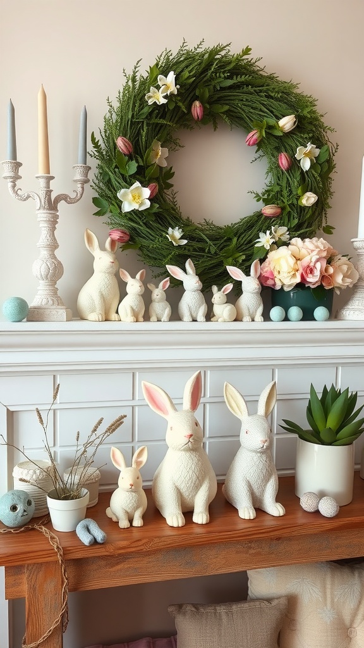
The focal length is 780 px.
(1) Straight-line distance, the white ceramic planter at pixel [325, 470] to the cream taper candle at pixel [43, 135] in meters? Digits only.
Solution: 0.90
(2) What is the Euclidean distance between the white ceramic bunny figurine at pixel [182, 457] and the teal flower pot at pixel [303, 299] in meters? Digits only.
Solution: 0.46
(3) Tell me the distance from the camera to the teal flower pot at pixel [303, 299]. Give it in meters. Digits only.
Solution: 1.73
